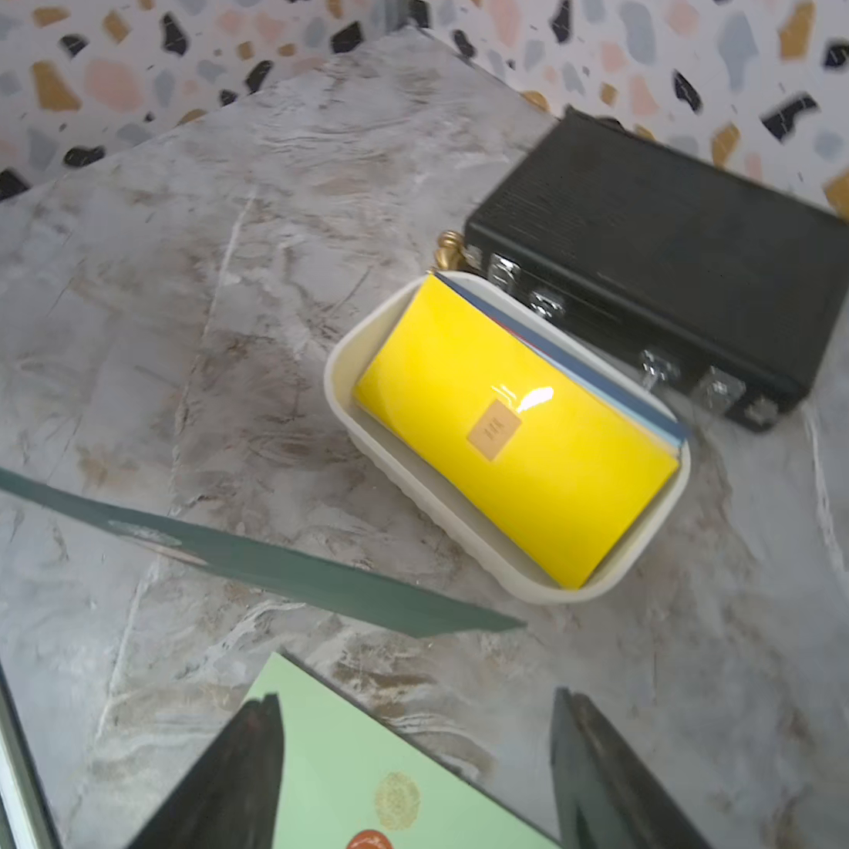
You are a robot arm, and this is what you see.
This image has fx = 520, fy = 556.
The side offset from the fingertips to the yellow envelope at pixel (560,469) works out to 96 millimeters right.
Along the gripper's own axes, the green envelope at pixel (379,813) is offset from the fingertips by 23 millimeters left, 236 millimeters down and 114 millimeters forward.
In the pointing direction, the distance still to close between the jaws and the yellow envelope at pixel (560,469) is 245 millimeters.
